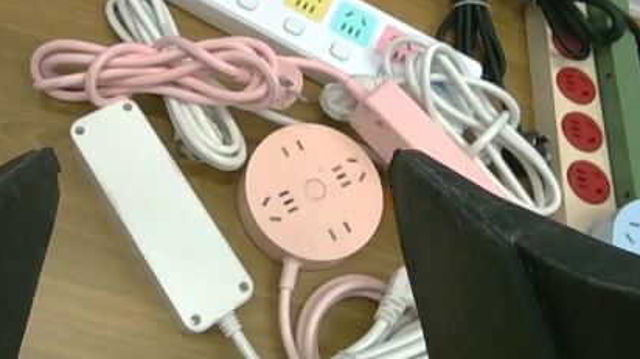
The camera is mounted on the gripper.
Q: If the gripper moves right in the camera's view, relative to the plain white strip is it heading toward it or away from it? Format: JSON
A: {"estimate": "away from it"}
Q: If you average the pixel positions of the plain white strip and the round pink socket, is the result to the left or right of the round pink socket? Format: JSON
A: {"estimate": "left"}
